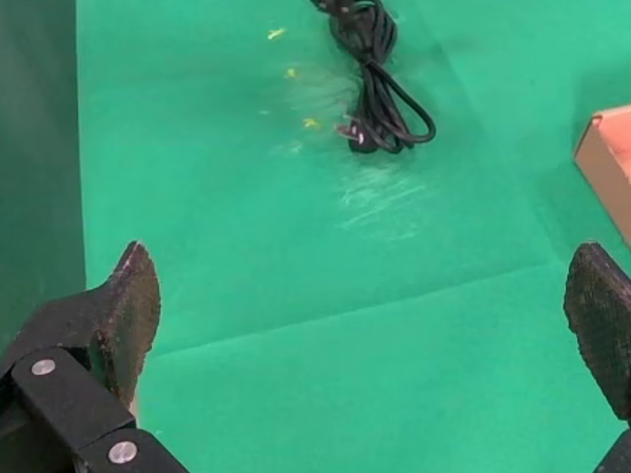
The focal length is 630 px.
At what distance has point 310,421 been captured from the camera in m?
0.393

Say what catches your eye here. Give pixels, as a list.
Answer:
- data cable (372, 86)

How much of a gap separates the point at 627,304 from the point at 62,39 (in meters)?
1.784

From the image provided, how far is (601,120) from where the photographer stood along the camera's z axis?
0.485 m

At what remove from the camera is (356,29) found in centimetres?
57.8

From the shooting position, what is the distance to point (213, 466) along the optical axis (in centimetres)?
37.6

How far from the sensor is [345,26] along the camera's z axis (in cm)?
57.6

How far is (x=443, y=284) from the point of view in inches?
17.85

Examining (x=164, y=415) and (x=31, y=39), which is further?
(x=31, y=39)

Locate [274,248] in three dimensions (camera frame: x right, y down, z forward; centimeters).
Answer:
(-3.0, 0.8, 46.4)

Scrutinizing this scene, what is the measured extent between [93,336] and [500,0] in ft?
2.099

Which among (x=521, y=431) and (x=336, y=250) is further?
(x=336, y=250)

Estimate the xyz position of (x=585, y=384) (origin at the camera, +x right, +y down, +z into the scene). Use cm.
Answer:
(17.7, 9.7, 41.5)

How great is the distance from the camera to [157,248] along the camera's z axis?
1.508ft

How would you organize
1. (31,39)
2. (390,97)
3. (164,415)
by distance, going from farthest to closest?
(31,39) → (390,97) → (164,415)

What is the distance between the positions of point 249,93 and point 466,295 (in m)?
0.257

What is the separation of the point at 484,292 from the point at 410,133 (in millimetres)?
152

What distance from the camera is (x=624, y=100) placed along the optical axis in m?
0.571
